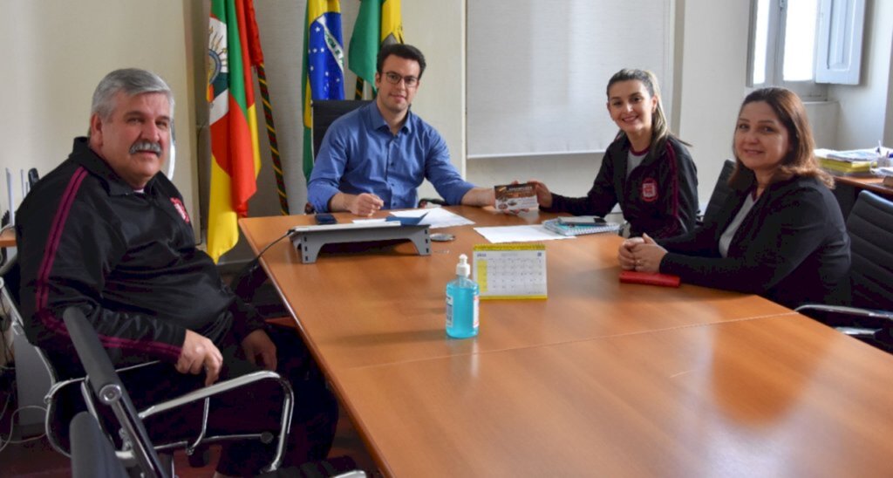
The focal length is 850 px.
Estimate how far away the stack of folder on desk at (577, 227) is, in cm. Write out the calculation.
Opposite edges: (544, 227), (621, 225)
True size ≈ 25.2 cm
Apparent size = √((621 − 544)² + (227 − 225)²) = 77 px
Distance = focal length × true size ÷ apparent size = 850 × 25.2 ÷ 77 = 278.2 cm
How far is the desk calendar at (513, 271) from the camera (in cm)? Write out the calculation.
Opposite edges: (472, 271), (547, 271)
True size ≈ 18.0 cm
Apparent size = 547 − 472 = 75 px
Distance = focal length × true size ÷ apparent size = 850 × 18.0 ÷ 75 = 204.0 cm
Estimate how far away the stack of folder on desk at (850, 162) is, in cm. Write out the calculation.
Opposite edges: (816, 157), (878, 157)
True size ≈ 29.2 cm
Apparent size = 878 − 816 = 62 px
Distance = focal length × true size ÷ apparent size = 850 × 29.2 ÷ 62 = 400.3 cm
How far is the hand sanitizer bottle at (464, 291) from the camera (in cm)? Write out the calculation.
Opposite edges: (462, 253), (462, 338)
True size ≈ 17.3 cm
Apparent size = 338 − 253 = 85 px
Distance = focal length × true size ÷ apparent size = 850 × 17.3 ÷ 85 = 173.0 cm
